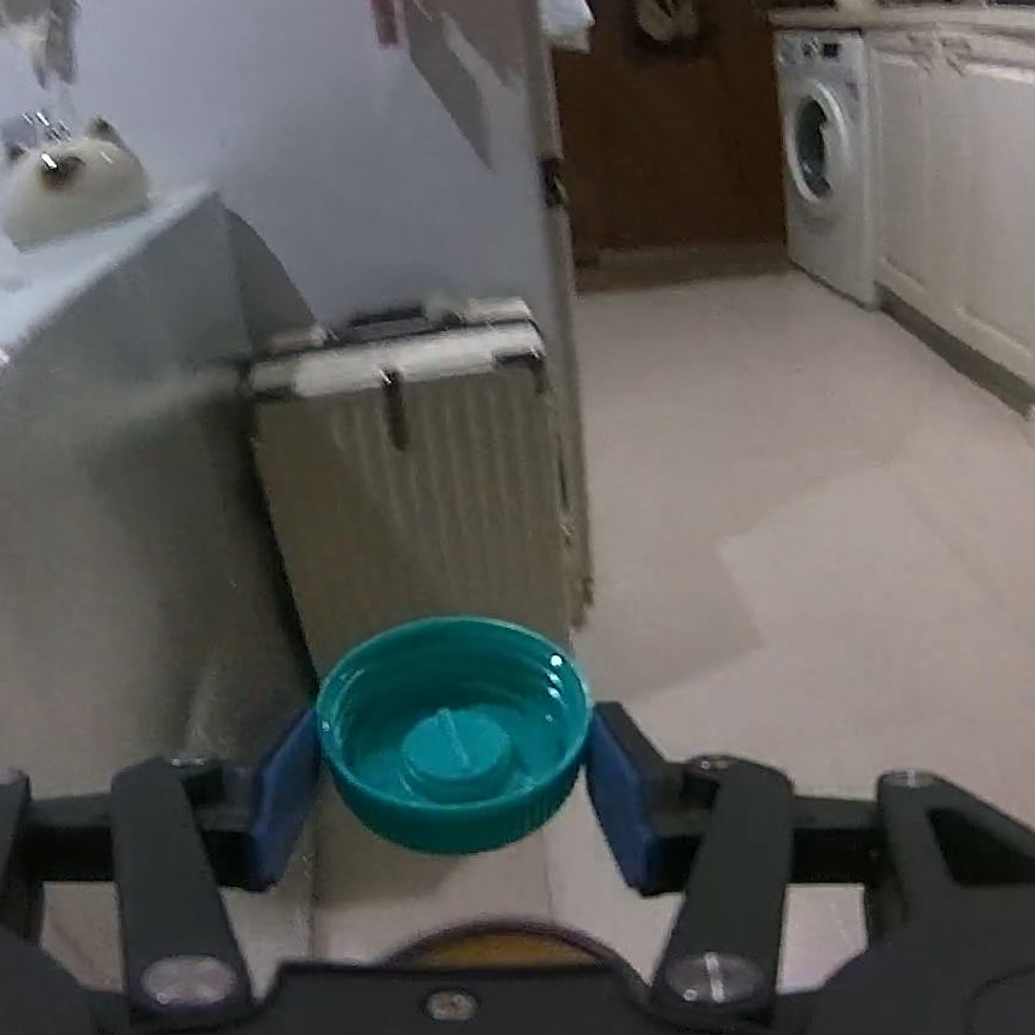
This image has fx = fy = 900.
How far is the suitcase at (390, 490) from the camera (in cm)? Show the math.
True size ≈ 34.5 cm
Endpoints: (269, 507), (561, 468)
Size in pixels = sqrt((561 - 269)^2 + (507 - 468)^2) = 295 px
Depth = focal length * true size / size in pixels = 900 * 34.5 / 295 = 105.3 cm
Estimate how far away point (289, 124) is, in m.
1.046
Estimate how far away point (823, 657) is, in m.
1.244
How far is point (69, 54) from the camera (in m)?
0.984
